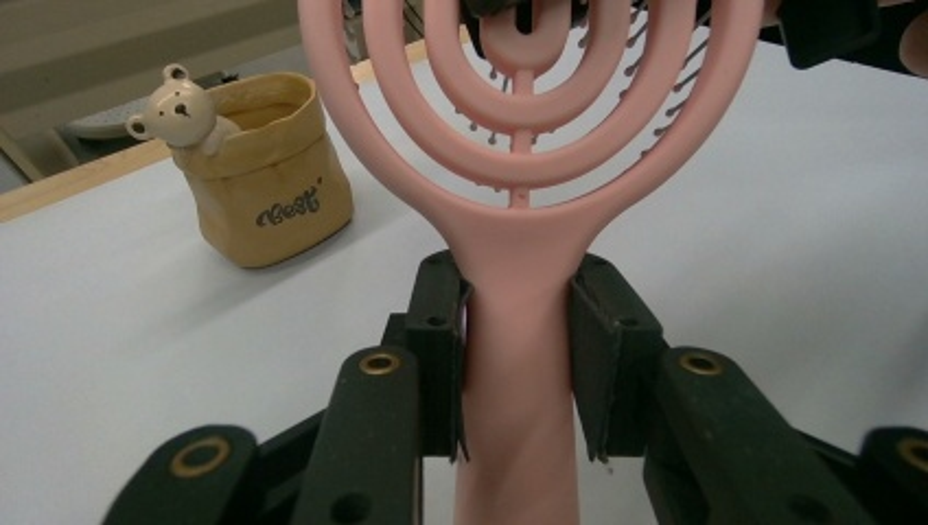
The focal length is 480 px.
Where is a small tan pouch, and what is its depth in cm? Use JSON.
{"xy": [268, 184], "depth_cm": 23.1}
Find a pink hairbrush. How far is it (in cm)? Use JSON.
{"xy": [519, 243], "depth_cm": 8.6}
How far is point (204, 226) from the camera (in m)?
0.252
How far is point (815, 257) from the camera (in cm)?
23.1
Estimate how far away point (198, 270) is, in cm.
26.9
